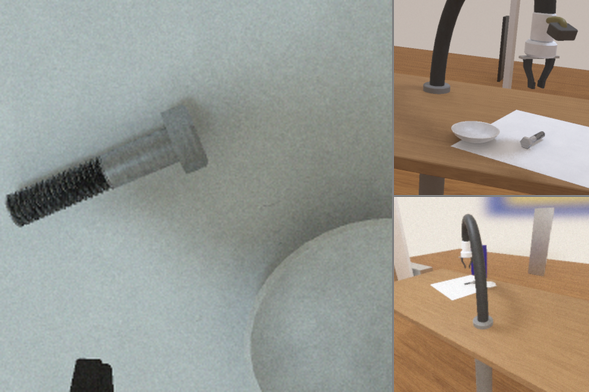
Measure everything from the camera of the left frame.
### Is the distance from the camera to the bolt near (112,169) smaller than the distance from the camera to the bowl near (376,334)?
yes

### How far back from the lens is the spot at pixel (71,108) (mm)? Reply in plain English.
The spot at pixel (71,108) has a depth from the camera of 261 mm.

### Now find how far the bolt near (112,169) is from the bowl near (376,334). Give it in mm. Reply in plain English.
The real-world distance between the bowl near (376,334) and the bolt near (112,169) is approximately 151 mm.

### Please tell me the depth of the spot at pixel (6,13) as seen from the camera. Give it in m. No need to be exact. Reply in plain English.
From the lens, the spot at pixel (6,13) is about 0.25 m away.

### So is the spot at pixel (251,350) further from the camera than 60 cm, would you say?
no

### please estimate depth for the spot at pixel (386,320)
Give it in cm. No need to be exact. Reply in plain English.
The distance from the camera to the spot at pixel (386,320) is 30 cm.

